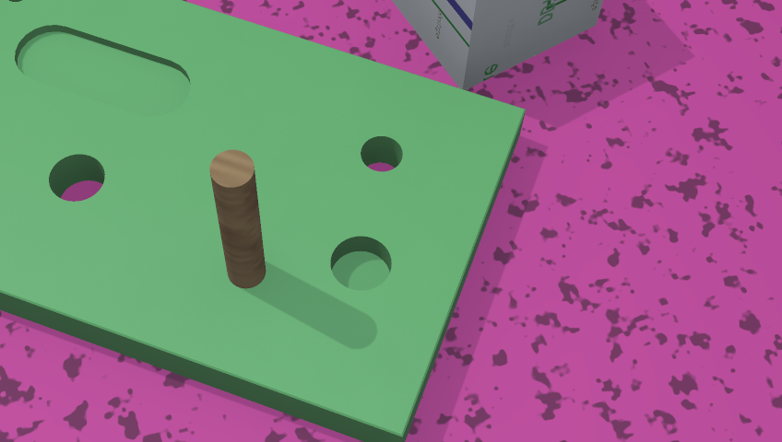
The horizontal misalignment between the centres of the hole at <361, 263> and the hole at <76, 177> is 3.6 inches.
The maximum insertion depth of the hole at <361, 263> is 0.4 inches.
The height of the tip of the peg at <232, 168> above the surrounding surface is 2.3 inches.
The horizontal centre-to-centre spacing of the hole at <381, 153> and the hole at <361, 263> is 1.6 inches.
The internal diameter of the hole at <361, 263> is 0.7 inches.
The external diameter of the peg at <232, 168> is 0.5 inches.
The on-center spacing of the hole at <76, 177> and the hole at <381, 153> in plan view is 3.7 inches.
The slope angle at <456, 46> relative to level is 90°.
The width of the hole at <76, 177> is 0.7 inches.
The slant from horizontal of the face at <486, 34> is 90°.
